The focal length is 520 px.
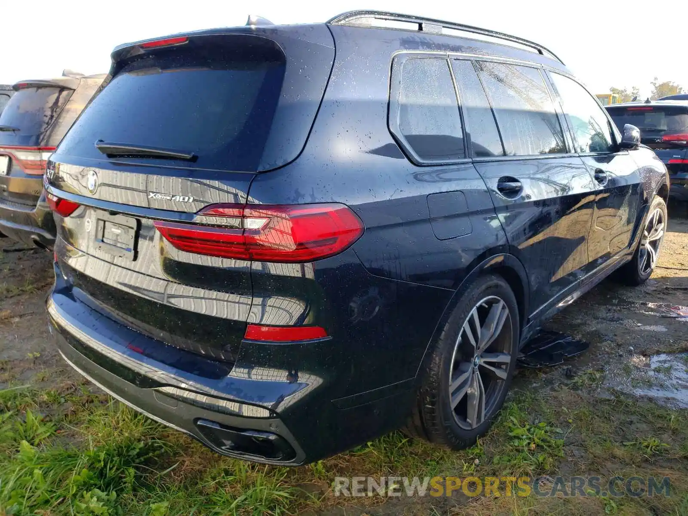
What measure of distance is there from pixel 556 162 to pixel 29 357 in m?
3.41

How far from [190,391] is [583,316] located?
132 inches

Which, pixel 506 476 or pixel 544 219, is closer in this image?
pixel 506 476

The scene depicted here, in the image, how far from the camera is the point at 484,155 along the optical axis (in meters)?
2.41

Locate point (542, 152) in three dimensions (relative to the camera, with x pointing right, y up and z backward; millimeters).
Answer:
(1105, 589, -2910)

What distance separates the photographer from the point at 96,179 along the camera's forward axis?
199 cm

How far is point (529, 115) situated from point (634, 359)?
5.60ft

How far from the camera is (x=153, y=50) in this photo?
85.0 inches

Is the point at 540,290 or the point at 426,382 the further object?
the point at 540,290

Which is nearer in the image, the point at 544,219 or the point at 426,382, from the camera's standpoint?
the point at 426,382

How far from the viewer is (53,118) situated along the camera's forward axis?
4.34 meters

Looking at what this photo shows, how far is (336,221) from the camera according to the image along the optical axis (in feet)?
5.42

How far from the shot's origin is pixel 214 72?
75.1 inches

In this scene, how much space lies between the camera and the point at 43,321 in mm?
3852

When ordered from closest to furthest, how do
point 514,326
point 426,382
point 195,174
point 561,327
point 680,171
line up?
point 195,174
point 426,382
point 514,326
point 561,327
point 680,171

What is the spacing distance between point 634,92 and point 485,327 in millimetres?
69189

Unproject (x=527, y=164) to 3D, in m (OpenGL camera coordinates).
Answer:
(0.94, 0.48, -2.67)

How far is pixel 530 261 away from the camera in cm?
262

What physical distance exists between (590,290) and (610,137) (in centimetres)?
147

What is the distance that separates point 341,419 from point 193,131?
112 cm

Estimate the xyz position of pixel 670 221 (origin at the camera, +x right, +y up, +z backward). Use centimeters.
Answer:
(488, 55, -780)

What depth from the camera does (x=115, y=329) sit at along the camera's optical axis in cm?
199

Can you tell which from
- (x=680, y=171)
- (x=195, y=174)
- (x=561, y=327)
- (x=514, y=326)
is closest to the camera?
(x=195, y=174)
